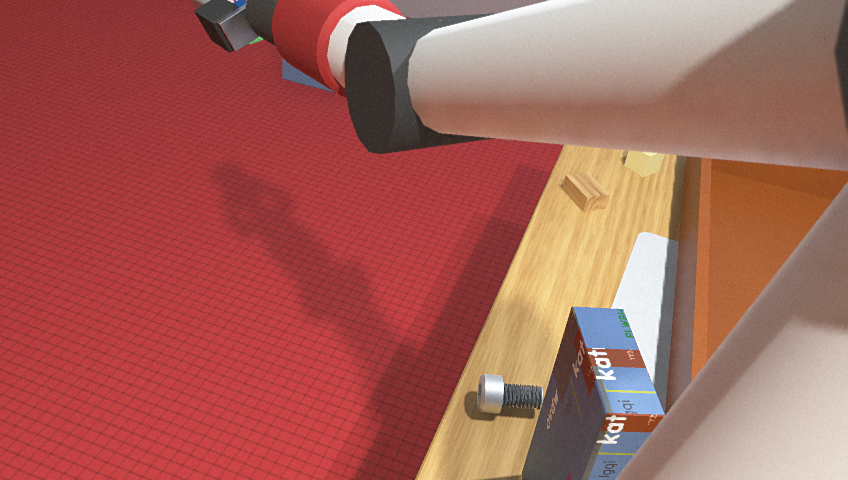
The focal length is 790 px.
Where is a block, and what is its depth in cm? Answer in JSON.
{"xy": [644, 162], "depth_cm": 98.7}
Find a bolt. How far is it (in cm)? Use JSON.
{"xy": [506, 394], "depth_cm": 63.8}
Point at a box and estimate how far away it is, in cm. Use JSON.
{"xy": [593, 401], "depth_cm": 45.1}
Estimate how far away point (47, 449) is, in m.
1.345
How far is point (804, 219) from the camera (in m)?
0.952
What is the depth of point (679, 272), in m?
0.815
